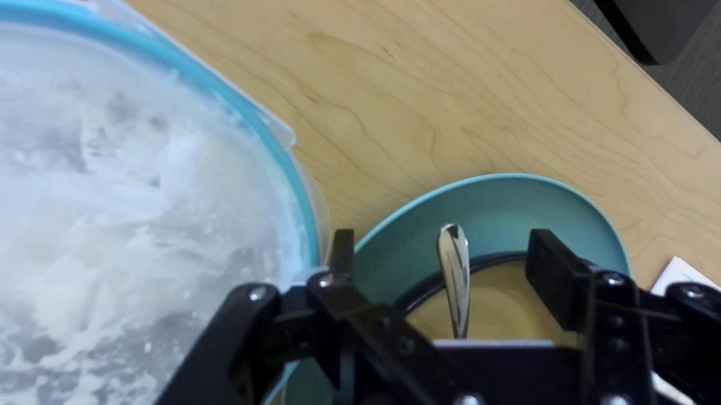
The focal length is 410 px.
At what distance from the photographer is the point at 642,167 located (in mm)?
310

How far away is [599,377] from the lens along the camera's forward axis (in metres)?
0.075

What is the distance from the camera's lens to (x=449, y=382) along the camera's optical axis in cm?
7.4

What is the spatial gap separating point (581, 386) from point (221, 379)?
0.223 ft

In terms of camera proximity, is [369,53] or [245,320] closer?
[245,320]

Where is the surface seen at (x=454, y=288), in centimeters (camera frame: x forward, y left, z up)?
(19.5, -4.3, -4.0)

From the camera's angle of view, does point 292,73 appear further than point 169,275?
Yes

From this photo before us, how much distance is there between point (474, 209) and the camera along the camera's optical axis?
0.854 feet

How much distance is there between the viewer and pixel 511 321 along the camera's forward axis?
0.909 ft

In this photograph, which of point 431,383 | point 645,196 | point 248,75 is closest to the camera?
point 431,383

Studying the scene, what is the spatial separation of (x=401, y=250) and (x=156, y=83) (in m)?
0.170

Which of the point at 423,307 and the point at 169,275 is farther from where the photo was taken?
the point at 423,307

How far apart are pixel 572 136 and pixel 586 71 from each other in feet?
0.138

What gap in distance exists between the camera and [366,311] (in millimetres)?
98

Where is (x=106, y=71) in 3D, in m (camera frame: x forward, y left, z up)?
(0.114, 0.071, 0.037)

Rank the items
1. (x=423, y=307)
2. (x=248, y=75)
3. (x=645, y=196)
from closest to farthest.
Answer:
(x=248, y=75) → (x=423, y=307) → (x=645, y=196)

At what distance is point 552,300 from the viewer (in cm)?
14.1

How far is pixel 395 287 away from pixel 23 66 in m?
0.205

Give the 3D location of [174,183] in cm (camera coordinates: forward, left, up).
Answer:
(13.3, 6.1, 0.6)

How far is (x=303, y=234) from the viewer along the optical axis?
0.464 feet

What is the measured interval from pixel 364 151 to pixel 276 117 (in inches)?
2.03

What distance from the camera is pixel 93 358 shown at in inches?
5.29

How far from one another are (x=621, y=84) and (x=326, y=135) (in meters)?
0.211
